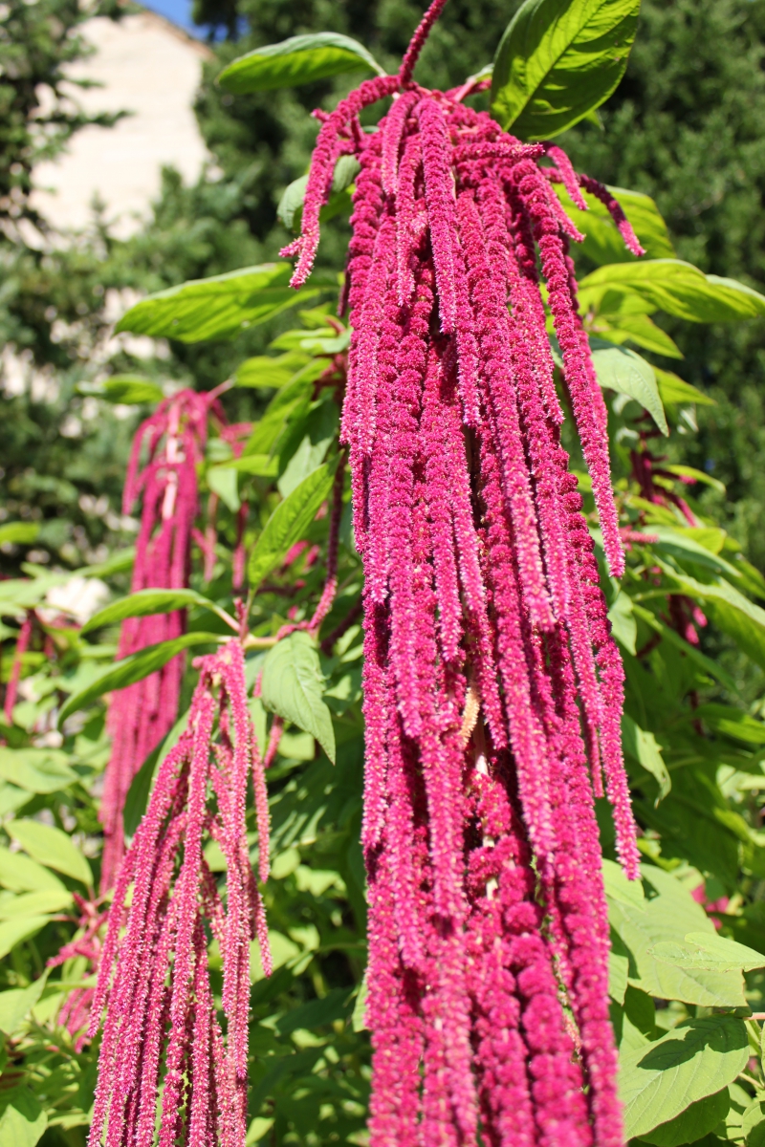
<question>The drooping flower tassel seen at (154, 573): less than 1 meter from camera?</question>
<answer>yes</answer>
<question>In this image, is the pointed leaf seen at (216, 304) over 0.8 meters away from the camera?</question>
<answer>no</answer>
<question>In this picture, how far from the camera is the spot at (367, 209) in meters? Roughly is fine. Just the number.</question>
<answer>0.51</answer>
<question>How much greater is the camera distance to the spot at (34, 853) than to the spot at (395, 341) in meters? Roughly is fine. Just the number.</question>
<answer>0.25</answer>
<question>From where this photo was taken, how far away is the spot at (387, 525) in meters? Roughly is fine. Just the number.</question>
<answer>0.43</answer>
